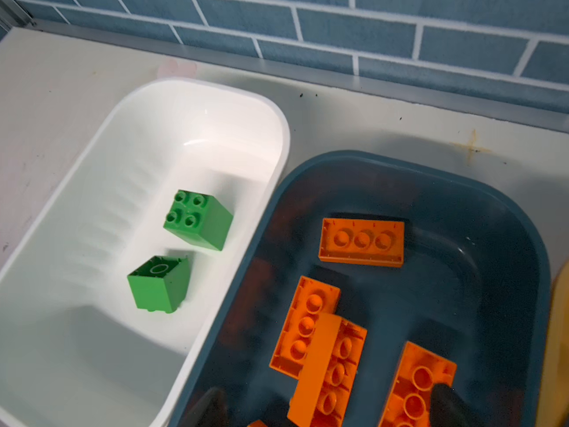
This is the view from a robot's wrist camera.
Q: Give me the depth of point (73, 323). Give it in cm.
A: 26 centimeters
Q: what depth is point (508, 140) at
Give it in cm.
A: 24 centimeters
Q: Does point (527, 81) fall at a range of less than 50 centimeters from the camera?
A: Yep
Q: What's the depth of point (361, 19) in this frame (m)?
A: 0.28 meters
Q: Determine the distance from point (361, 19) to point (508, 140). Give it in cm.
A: 17 centimeters
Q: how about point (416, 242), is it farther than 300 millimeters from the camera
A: Nope
